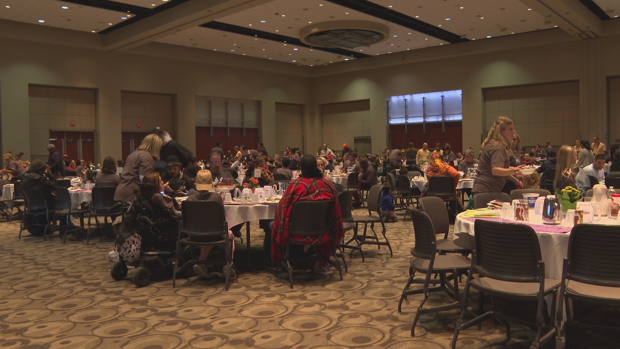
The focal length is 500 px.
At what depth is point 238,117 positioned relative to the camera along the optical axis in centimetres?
2328

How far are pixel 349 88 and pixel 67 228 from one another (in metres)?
18.1

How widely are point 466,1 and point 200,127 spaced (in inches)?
488

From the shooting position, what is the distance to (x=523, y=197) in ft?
14.1

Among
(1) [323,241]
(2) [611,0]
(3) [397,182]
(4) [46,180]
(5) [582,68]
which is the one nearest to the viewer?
(1) [323,241]

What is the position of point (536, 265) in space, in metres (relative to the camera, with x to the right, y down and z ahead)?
(1.33, 0.54, 2.92)

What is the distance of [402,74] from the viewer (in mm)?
22672

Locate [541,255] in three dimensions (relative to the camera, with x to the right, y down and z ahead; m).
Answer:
(1.40, 0.49, 3.02)

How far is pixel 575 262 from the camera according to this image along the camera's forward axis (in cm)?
287

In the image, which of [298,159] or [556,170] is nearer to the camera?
[556,170]

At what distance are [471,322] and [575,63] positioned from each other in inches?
710

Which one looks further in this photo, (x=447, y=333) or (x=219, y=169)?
(x=219, y=169)

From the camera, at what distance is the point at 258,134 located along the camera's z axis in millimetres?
23969

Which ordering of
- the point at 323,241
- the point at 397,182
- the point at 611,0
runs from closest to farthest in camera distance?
1. the point at 323,241
2. the point at 397,182
3. the point at 611,0

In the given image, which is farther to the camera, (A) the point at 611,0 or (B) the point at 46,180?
(A) the point at 611,0

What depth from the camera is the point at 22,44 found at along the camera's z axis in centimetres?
1675

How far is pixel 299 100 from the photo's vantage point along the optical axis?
25.3 m

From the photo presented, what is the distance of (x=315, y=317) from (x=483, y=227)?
5.34ft

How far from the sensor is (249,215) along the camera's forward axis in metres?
5.51

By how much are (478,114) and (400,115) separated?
12.7 feet

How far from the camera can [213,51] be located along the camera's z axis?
69.7 ft

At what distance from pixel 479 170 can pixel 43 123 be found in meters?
17.0

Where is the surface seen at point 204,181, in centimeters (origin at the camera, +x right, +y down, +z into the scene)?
(-112, 7, 529)
